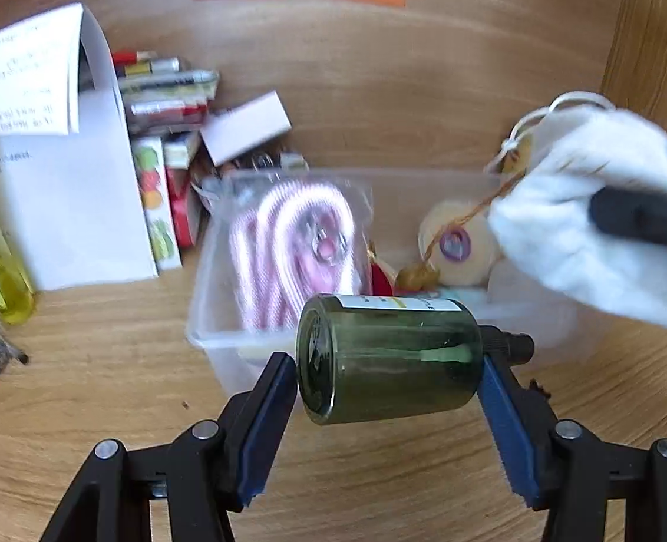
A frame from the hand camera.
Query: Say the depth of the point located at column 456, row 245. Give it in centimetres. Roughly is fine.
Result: 26
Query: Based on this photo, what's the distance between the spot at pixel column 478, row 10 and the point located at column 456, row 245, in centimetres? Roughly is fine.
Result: 27
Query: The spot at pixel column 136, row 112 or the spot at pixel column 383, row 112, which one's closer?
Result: spot at pixel column 136, row 112
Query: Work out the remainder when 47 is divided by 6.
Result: 5
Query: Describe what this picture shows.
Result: A black gripper holds a green bottle in front of a clear plastic bin of assorted items on a wooden surface, with papers and small boxes to the left and a white cloth to the right.
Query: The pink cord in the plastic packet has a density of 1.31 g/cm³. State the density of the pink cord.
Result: 1.31 g/cm³
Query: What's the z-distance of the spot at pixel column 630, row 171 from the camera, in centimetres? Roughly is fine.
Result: 9
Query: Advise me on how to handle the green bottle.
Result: Grip it gently but firmly around its body, and avoid pressing on the black top.
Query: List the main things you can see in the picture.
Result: Green bottle, plastic bin, pink cord, white cloth, papers, gripper
